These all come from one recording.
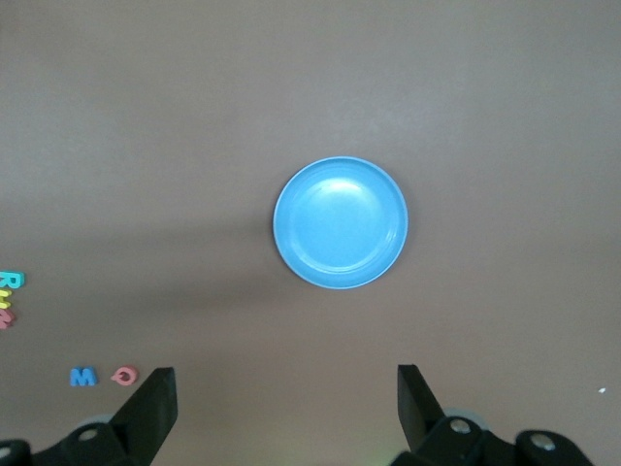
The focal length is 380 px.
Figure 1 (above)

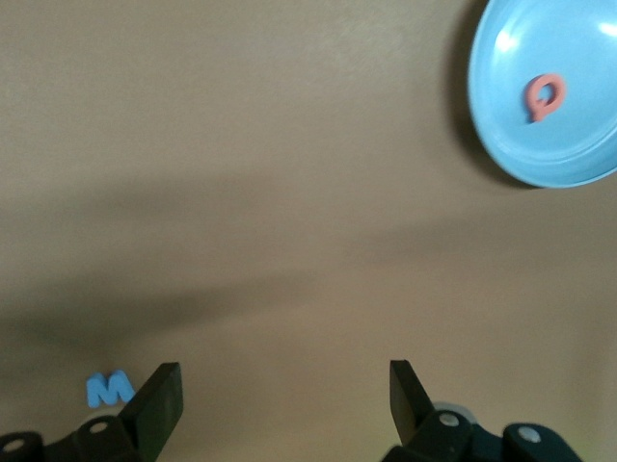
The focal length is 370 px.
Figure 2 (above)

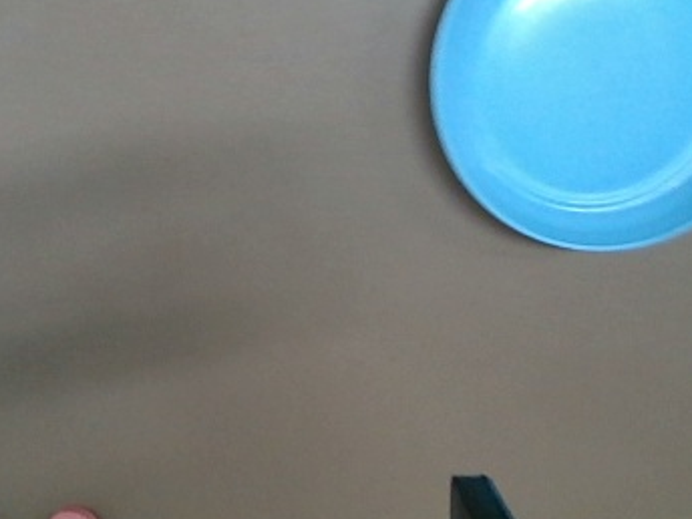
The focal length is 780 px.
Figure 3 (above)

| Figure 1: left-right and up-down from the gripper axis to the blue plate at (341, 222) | Right: 2 inches, then up: 1 inch. |
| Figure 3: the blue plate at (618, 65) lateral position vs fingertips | Right: 8 inches. |
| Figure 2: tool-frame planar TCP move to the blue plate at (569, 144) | Right: 10 inches, then up: 5 inches. |
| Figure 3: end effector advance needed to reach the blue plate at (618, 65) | 11 inches. |
